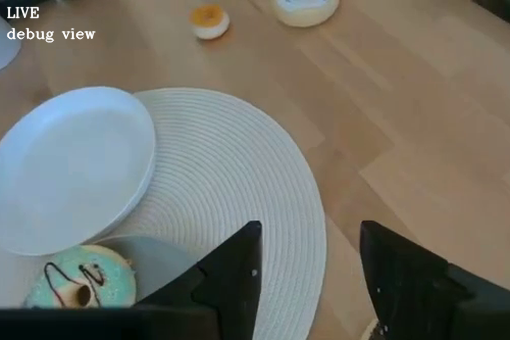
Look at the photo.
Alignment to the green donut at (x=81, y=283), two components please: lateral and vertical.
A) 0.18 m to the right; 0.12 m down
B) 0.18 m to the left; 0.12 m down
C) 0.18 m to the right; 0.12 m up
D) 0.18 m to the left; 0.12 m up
B)

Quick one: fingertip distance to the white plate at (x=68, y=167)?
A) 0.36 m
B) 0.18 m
A)

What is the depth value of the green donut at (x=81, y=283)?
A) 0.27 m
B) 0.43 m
A)

